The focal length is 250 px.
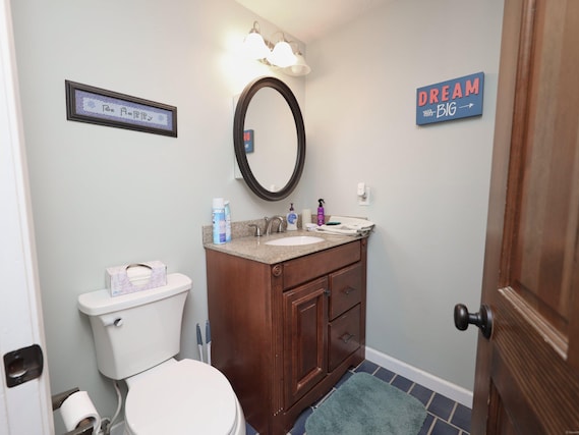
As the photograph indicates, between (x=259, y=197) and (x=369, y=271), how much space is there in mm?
929

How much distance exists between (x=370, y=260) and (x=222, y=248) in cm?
105

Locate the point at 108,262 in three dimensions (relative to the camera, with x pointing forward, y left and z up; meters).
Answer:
(1.10, 0.82, -0.20)

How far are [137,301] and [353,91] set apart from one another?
1.79 meters

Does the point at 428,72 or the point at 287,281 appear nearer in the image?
the point at 287,281

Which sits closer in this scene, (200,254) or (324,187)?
(200,254)

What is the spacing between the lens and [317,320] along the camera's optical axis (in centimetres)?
141

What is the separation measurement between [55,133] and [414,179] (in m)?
1.80

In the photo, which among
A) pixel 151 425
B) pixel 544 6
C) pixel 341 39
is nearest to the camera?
pixel 544 6

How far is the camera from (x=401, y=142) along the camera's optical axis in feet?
5.32

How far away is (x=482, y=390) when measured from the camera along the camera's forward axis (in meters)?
0.64

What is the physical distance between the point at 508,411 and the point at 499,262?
273 millimetres

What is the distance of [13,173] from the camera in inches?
15.4

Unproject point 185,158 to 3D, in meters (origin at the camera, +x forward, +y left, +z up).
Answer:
(1.35, 0.57, 0.32)

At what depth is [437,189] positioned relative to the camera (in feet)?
4.98

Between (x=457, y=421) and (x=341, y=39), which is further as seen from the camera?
(x=341, y=39)

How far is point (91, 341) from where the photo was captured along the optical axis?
1068mm

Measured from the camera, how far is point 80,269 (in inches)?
40.5

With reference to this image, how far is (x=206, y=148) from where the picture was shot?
1.44 m

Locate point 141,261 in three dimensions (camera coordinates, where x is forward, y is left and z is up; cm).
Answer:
(121, 73, -21)

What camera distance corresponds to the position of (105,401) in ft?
3.67

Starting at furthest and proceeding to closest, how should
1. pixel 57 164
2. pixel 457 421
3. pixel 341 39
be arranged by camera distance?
pixel 341 39 → pixel 457 421 → pixel 57 164

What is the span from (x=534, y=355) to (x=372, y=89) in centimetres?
168
